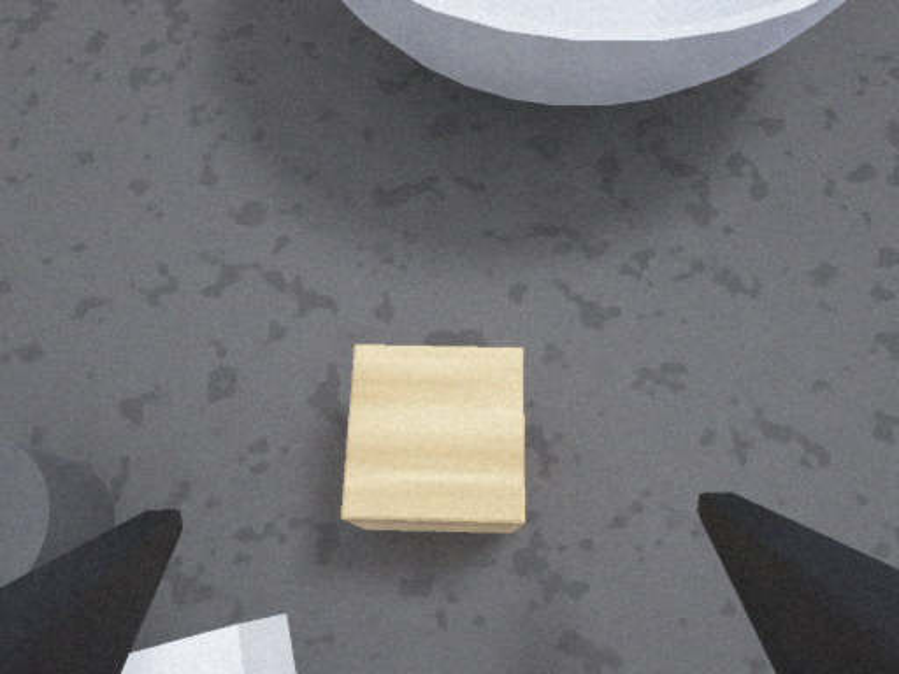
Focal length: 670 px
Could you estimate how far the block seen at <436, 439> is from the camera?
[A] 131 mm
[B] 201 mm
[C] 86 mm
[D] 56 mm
[A]
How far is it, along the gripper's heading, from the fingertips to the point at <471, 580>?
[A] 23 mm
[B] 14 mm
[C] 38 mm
[C]
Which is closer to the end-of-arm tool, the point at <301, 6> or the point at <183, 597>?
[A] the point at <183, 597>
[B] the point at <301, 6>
[A]
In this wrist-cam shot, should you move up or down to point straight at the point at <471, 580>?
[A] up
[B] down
[B]
